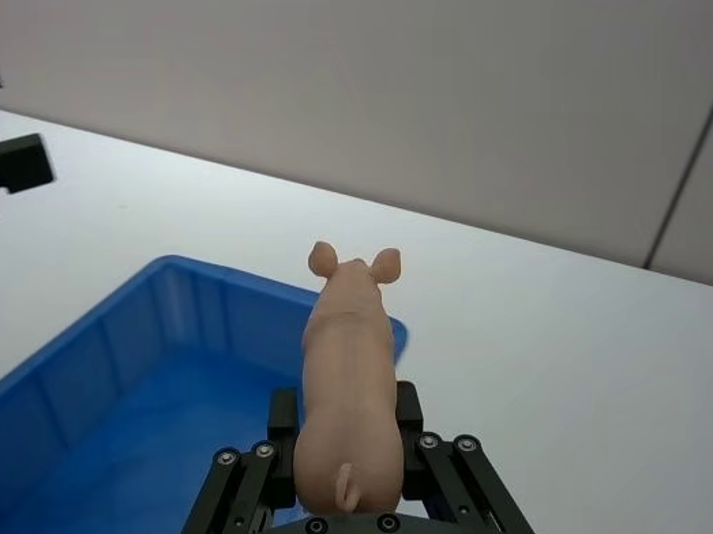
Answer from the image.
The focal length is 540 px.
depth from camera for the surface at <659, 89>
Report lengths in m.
0.430 m
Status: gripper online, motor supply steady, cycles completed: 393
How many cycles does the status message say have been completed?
The status message says 393 cycles have been completed.
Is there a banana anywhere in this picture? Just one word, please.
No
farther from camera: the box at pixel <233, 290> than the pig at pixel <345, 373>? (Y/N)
Y
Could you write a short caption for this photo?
A black gripper holds a toy pig beside a blue plastic bin on a white table.
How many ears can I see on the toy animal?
Two ears are visible on the toy animal.
